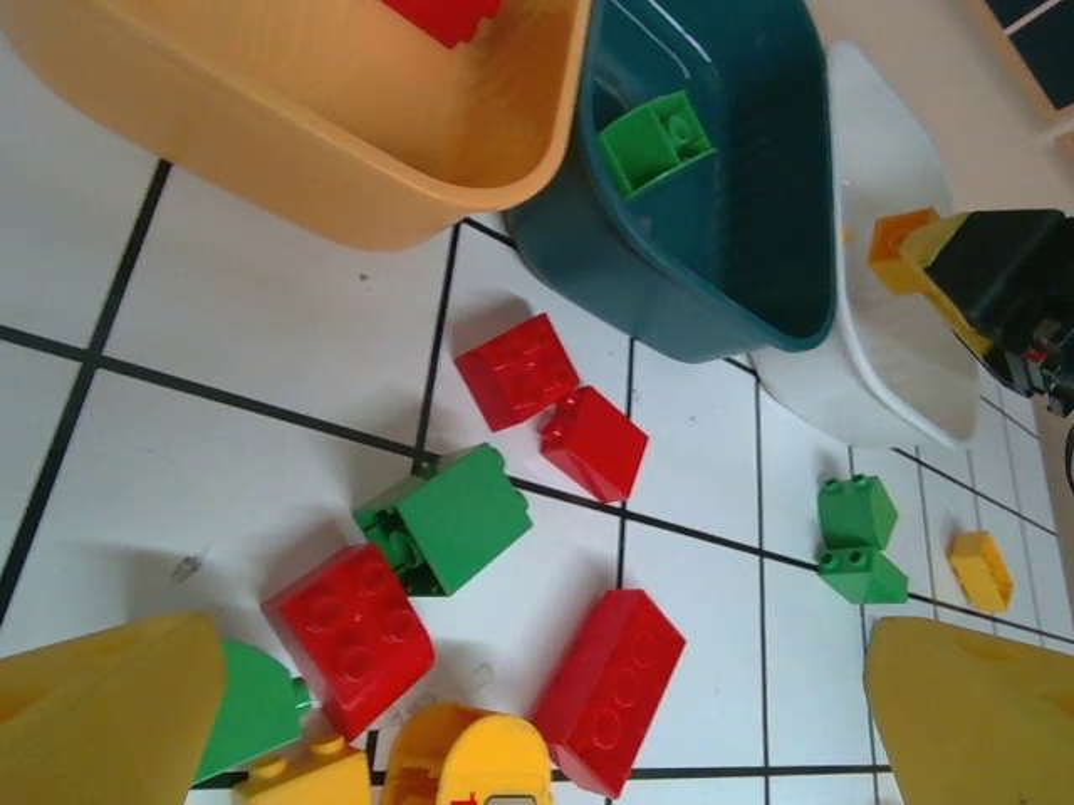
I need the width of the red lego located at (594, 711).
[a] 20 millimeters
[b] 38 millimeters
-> b
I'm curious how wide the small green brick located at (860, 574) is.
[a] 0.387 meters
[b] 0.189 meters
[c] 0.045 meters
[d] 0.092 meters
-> c
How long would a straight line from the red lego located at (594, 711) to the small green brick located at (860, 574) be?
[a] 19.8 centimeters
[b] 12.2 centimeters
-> a
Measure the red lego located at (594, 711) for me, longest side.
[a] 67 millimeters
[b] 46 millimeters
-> a
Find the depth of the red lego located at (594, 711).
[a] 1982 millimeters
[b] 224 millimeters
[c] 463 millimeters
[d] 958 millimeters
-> b
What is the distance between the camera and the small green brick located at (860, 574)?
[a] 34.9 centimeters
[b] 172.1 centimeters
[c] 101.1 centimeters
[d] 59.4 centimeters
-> a
